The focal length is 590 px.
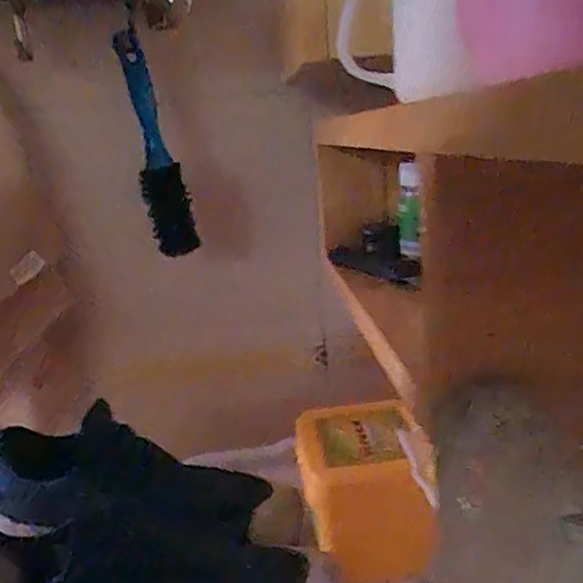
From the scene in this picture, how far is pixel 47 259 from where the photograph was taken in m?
0.670

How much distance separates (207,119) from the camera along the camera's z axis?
0.739 meters

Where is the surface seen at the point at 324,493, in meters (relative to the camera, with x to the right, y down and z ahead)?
(0.026, 0.159, 0.465)

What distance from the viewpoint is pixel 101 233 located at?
0.662 m

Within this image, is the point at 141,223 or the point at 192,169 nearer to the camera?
the point at 141,223

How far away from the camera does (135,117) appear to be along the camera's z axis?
0.612 m

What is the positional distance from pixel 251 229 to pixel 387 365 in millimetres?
241

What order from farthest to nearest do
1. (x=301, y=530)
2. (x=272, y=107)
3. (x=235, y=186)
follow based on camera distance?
1. (x=235, y=186)
2. (x=272, y=107)
3. (x=301, y=530)

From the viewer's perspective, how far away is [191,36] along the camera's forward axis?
0.725 metres

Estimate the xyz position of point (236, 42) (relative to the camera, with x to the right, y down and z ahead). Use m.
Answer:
(-0.061, -0.278, 0.655)

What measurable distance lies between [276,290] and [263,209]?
0.329 ft

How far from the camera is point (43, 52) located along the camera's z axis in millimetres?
598

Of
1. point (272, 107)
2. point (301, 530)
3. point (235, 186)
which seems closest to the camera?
point (301, 530)

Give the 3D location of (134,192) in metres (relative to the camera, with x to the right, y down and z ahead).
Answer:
(-0.173, -0.109, 0.649)

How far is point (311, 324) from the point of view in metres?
0.715

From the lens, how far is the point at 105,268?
67.7 cm

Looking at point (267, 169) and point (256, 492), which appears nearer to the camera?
point (256, 492)

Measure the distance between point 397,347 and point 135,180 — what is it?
0.352 meters

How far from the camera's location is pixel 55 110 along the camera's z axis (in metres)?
0.621

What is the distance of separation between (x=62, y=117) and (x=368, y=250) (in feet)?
1.160

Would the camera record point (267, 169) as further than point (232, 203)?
No

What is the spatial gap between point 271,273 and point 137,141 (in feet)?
0.731
